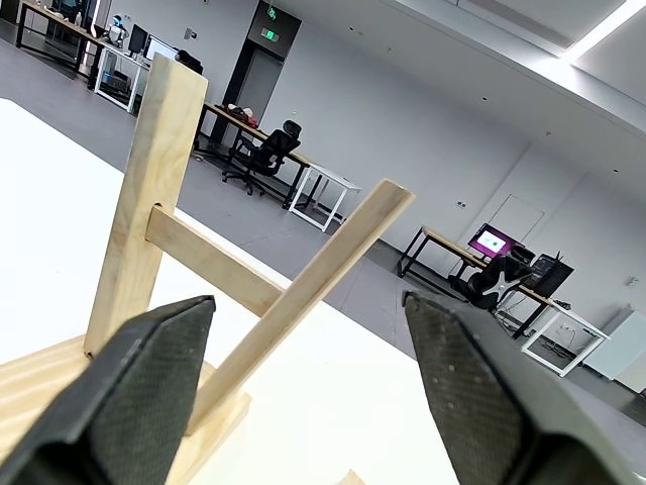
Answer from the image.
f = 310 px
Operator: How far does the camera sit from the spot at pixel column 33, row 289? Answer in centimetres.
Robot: Roughly 28.0 centimetres
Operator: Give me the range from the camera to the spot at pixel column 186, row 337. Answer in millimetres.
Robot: Roughly 83 millimetres
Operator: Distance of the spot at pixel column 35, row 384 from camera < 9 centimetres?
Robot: No
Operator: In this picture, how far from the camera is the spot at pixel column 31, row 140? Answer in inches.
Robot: Roughly 20.0 inches
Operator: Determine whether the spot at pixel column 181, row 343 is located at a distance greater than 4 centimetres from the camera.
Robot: Yes
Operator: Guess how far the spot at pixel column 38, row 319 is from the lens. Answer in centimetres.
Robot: Roughly 25.8 centimetres
